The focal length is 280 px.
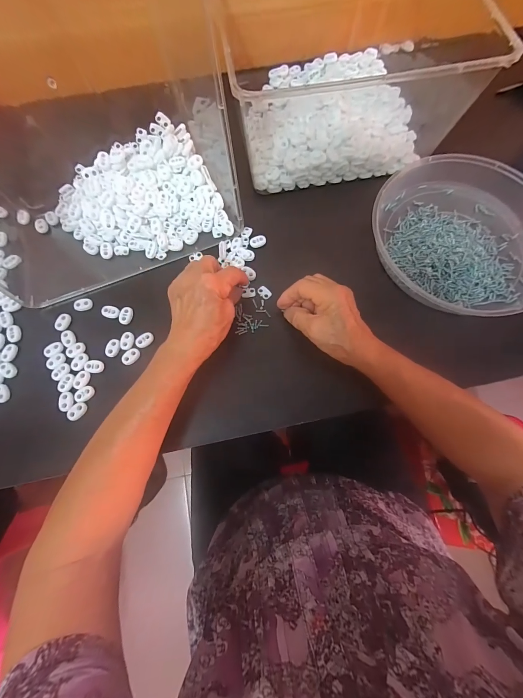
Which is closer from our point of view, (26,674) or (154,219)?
(26,674)

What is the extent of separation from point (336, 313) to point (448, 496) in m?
0.546

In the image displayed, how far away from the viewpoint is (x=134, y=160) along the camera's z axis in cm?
37.8

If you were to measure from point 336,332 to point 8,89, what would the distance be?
0.571 metres

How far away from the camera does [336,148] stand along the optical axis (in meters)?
0.382

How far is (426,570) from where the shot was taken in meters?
0.240

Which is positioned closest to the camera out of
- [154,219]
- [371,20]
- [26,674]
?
[26,674]

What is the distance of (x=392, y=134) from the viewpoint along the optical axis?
0.416 metres

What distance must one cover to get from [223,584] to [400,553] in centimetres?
20.5

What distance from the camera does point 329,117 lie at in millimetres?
387

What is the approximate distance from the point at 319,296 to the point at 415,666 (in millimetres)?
280

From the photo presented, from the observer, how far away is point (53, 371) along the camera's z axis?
1.103 ft

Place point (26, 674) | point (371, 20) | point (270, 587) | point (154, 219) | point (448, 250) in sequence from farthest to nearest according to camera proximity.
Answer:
point (371, 20)
point (154, 219)
point (448, 250)
point (270, 587)
point (26, 674)

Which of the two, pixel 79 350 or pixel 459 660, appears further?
pixel 79 350

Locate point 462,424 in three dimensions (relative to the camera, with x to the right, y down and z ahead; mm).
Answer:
(200, 75, 282)

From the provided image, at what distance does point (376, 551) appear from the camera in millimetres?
263

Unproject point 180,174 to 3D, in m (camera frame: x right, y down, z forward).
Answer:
(-0.111, -0.240, 0.392)

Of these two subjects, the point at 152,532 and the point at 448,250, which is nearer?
the point at 448,250

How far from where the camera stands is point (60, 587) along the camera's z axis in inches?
8.17

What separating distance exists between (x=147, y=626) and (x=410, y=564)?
1.004 m

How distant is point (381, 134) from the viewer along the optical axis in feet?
1.338

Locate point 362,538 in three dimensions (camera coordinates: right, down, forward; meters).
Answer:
(0.106, 0.198, 0.297)

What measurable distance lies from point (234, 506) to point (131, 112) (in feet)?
1.834
